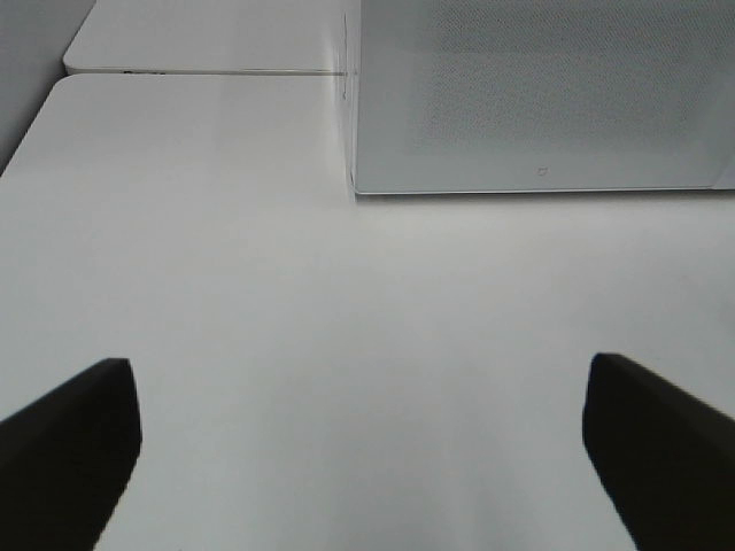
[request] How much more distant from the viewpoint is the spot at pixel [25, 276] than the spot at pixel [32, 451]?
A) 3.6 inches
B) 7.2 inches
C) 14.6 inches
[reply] C) 14.6 inches
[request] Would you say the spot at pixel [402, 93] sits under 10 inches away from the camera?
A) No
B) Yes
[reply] A) No
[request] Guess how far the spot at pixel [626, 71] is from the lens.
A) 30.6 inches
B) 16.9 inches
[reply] B) 16.9 inches
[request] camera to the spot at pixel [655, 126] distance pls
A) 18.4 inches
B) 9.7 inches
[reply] A) 18.4 inches
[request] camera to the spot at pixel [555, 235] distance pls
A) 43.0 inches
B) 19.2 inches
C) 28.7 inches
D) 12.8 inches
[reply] B) 19.2 inches
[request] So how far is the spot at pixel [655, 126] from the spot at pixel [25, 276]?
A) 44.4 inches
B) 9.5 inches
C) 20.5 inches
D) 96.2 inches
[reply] C) 20.5 inches
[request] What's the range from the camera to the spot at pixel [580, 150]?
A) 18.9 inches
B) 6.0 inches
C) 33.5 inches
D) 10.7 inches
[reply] A) 18.9 inches
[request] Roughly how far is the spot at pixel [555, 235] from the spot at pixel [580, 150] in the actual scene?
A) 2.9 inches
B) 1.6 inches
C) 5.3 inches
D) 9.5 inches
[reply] A) 2.9 inches
